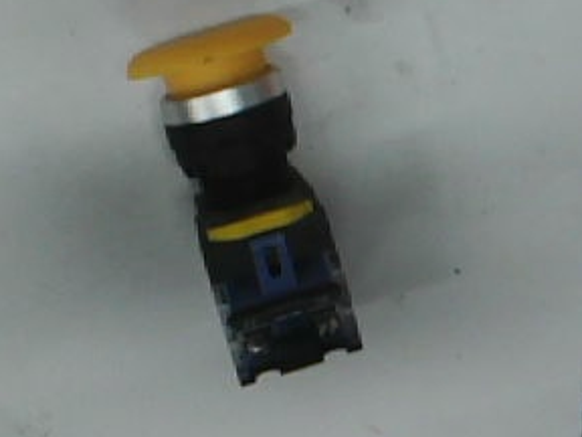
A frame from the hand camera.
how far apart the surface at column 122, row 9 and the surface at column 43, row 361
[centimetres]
8.7cm.
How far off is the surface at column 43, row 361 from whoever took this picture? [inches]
9.6in.
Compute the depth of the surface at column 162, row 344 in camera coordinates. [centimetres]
24.8cm.
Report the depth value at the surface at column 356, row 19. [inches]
9.5in.
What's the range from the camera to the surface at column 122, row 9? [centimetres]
23.4cm.
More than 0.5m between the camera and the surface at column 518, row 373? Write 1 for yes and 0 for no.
0
